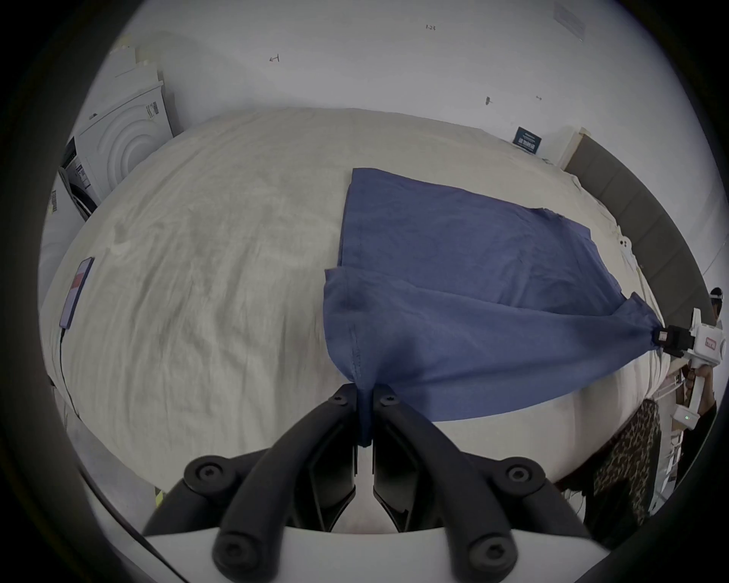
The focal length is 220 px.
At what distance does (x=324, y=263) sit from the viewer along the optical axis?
228 millimetres

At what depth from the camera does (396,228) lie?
0.256m

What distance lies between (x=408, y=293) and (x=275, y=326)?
0.422 feet

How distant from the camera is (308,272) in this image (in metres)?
0.221

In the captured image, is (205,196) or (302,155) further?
(302,155)

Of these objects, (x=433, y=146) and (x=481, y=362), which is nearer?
(x=481, y=362)

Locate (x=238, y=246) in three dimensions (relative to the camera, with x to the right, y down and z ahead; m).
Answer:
(-0.154, -0.056, 0.229)

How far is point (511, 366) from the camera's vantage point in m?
0.177

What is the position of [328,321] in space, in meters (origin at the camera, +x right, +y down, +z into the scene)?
(-0.029, 0.023, 0.169)

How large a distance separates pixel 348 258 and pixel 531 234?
12.59 inches

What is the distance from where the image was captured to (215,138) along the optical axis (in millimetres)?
437

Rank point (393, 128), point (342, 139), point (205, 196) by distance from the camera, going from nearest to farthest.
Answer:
point (205, 196), point (342, 139), point (393, 128)

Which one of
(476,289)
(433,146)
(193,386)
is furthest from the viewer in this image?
(433,146)

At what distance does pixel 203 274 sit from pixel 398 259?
0.746 feet

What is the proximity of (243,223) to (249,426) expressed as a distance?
23.9 centimetres

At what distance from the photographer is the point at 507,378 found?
172 mm

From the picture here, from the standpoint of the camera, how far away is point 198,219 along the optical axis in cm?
24.7

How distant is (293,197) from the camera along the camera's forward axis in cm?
28.2

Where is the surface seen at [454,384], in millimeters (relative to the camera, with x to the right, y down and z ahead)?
(78, 80, 166)

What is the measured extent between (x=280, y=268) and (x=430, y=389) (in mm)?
188

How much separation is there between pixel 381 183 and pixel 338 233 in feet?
0.405

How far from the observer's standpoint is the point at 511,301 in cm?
21.9

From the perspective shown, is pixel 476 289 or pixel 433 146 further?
pixel 433 146
